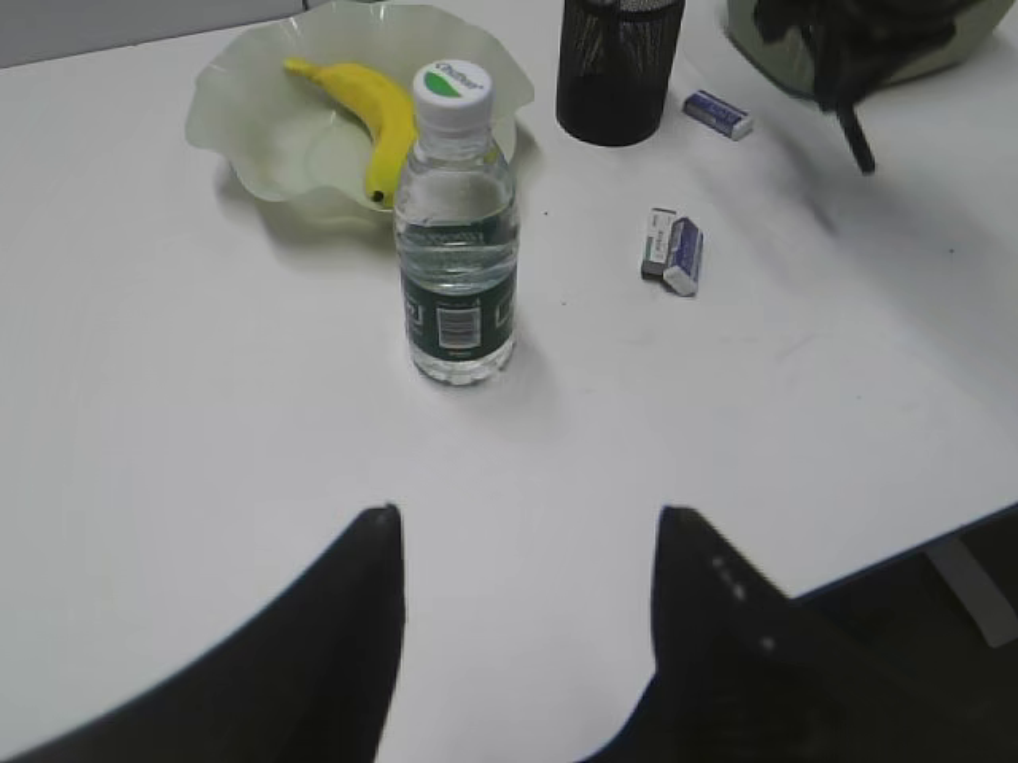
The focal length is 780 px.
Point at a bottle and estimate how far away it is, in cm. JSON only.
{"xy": [457, 223], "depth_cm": 33.3}
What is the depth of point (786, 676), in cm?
7.4
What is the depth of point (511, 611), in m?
0.349
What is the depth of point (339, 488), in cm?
38.4
